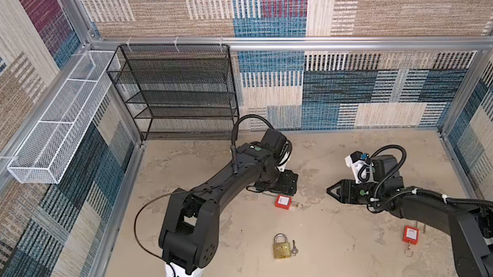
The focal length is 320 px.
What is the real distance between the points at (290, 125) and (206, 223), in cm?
77.9
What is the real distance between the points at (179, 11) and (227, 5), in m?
0.137
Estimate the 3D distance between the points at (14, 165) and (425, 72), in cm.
117.0
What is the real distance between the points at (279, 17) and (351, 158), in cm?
45.9
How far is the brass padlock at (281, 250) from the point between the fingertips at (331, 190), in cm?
23.0
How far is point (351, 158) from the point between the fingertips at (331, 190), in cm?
11.9
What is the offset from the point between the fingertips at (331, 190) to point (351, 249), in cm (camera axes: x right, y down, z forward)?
5.3, 16.8, -3.0
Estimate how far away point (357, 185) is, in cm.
87.3
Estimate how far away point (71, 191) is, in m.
0.865
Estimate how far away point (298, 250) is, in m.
0.930
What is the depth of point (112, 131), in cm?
110.6
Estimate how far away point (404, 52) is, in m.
1.045
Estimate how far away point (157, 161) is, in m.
1.155
